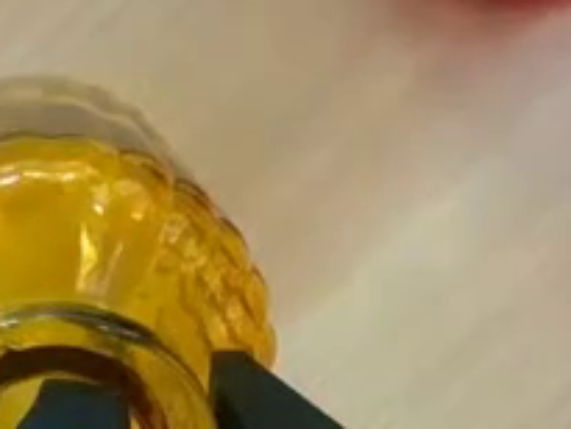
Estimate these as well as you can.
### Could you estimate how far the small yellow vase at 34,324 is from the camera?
Around 9.4 centimeters

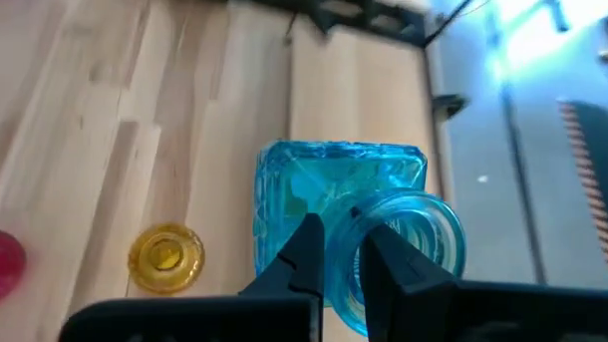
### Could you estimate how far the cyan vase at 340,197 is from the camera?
Around 11.0 centimeters

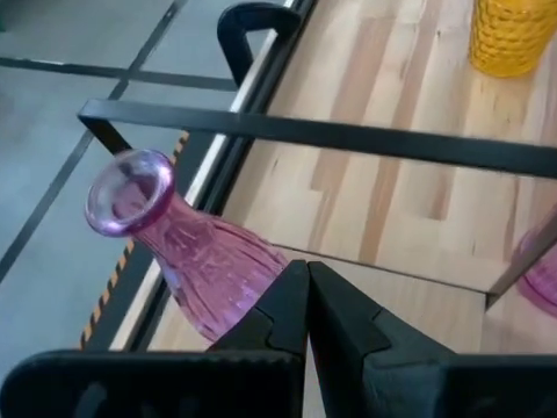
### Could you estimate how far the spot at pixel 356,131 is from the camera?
Around 12.7 centimeters

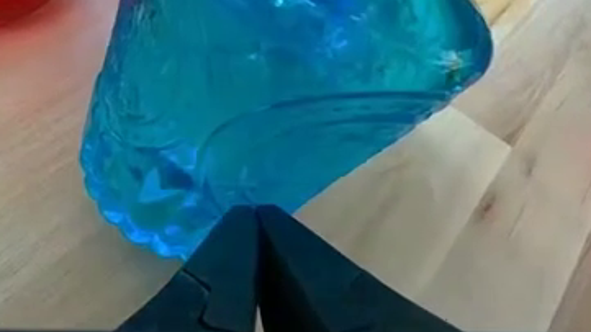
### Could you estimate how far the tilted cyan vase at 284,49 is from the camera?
Around 8.8 centimeters

